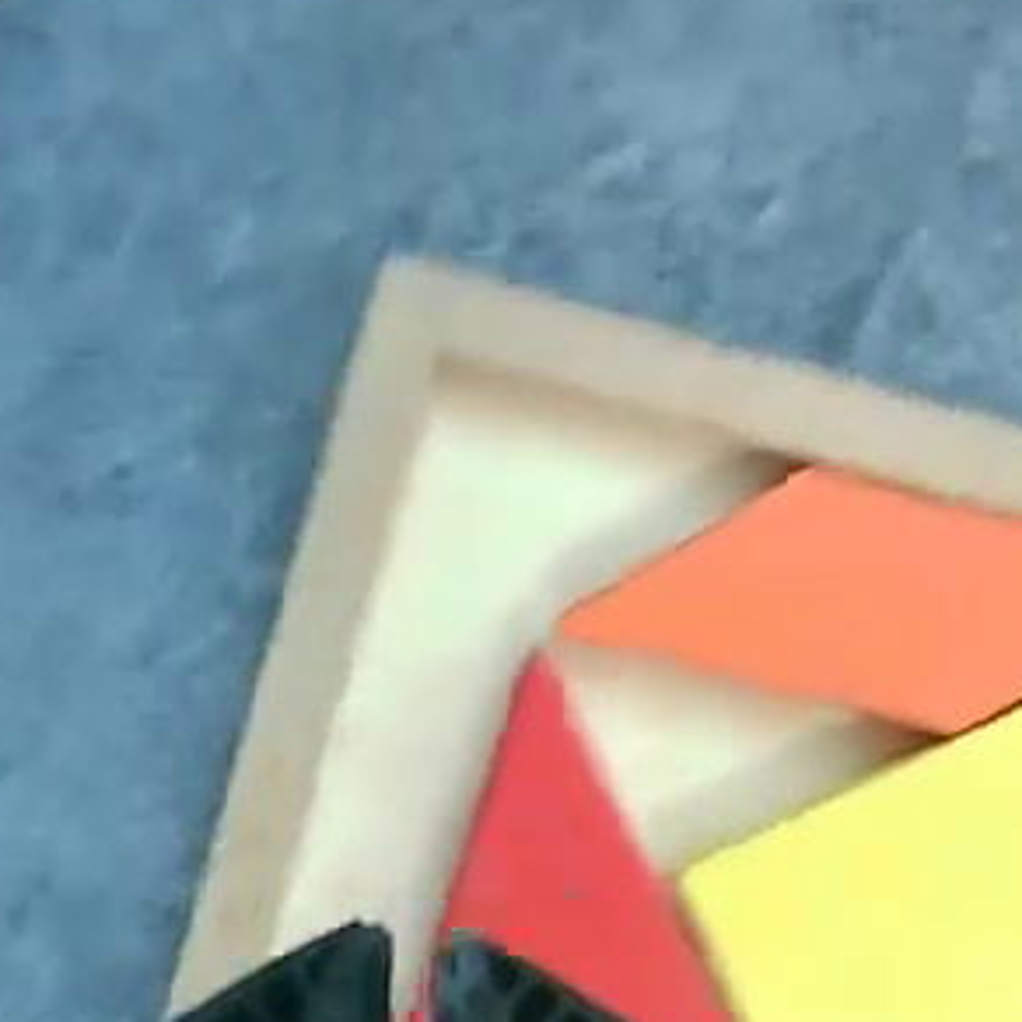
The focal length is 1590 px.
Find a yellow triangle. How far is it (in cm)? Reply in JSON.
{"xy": [978, 957], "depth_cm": 19.3}
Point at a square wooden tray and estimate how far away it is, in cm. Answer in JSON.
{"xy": [838, 400], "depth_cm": 19.5}
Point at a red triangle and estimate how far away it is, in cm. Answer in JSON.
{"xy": [575, 890], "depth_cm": 19.5}
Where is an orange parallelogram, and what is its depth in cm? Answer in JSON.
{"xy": [890, 586], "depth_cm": 19.3}
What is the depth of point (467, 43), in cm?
20.0
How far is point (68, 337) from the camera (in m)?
0.202
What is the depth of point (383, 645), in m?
0.199
